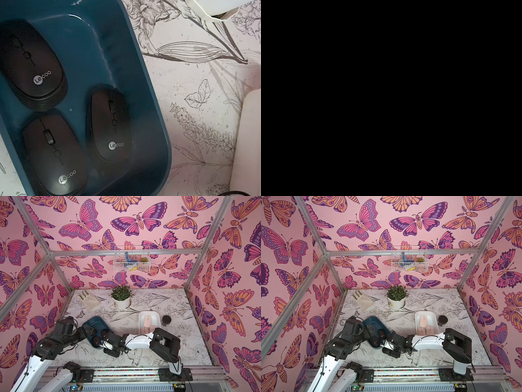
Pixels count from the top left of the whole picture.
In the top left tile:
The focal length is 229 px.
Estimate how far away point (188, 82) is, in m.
0.391
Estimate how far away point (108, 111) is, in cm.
28.9
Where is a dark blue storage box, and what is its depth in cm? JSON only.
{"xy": [90, 50], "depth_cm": 30.7}
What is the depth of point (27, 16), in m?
0.265
